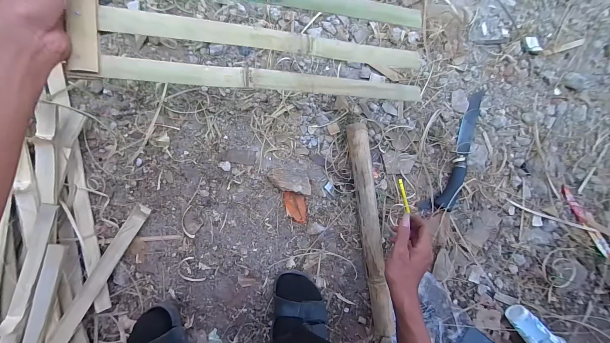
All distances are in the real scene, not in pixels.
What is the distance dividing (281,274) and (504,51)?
0.729m

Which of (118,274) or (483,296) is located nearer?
(118,274)

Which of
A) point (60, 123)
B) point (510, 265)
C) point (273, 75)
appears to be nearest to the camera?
point (273, 75)

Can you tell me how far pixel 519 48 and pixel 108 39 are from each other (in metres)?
0.921

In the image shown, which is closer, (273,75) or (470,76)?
(273,75)

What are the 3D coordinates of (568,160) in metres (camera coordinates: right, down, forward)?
(0.629, -0.027, 0.617)

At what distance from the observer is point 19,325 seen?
0.420m

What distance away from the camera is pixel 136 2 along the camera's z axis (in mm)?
529

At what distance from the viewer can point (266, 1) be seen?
0.362 metres

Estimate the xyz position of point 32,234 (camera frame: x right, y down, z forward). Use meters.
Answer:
(-0.455, 0.104, 0.431)

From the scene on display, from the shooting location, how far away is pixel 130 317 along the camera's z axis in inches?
19.05

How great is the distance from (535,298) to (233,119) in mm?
781

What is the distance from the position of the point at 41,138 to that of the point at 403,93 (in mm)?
618

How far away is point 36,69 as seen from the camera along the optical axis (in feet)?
0.846

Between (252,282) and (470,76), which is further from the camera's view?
(470,76)

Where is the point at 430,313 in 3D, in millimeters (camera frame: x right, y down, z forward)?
(277, 314, 571)

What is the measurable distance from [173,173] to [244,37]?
30.8cm

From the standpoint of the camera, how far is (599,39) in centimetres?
64.9

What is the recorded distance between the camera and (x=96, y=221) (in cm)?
49.2

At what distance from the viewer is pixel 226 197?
530 millimetres

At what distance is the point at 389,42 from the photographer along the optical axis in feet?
1.936

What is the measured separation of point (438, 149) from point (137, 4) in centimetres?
71.6

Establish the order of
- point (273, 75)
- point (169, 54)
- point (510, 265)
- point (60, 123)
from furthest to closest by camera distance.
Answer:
point (510, 265)
point (169, 54)
point (60, 123)
point (273, 75)
